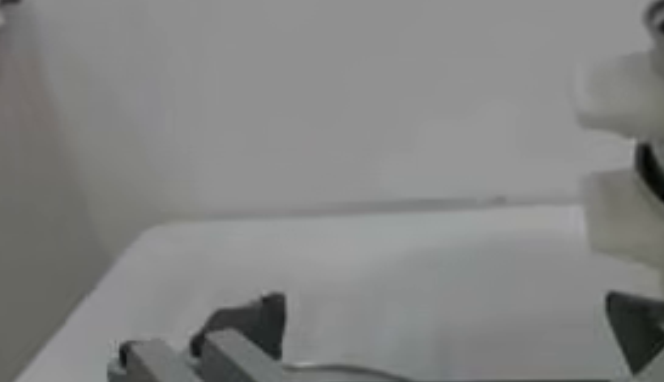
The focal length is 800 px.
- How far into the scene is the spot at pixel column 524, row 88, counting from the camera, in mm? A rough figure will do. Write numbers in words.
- Six hundred seventy millimetres
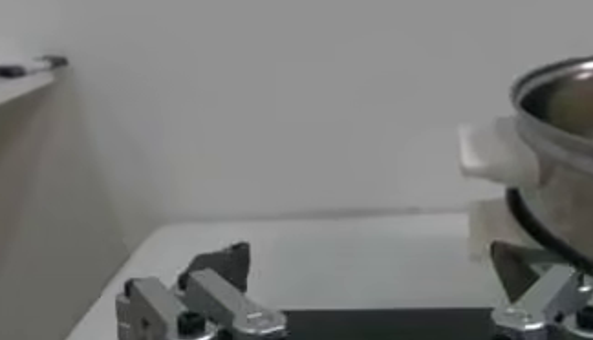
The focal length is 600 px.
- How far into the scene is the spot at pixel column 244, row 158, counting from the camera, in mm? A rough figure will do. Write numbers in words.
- Seven hundred forty-one millimetres
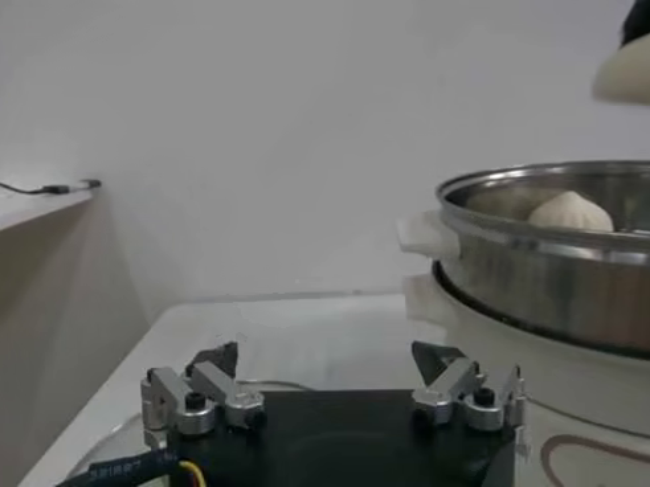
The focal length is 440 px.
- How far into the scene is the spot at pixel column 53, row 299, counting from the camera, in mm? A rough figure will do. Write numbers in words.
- Seven hundred thirty-two millimetres
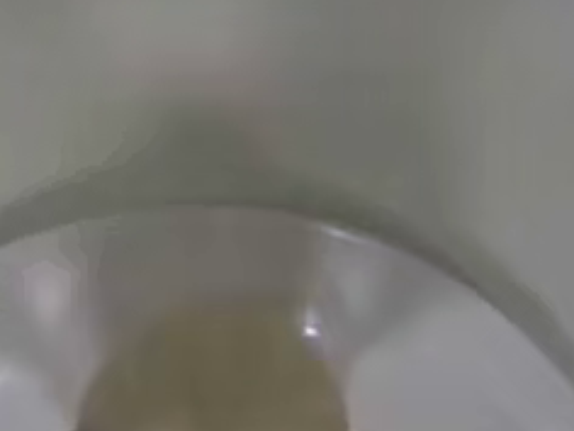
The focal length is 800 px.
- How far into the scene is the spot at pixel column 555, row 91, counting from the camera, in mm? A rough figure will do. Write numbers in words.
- Three hundred thirty millimetres
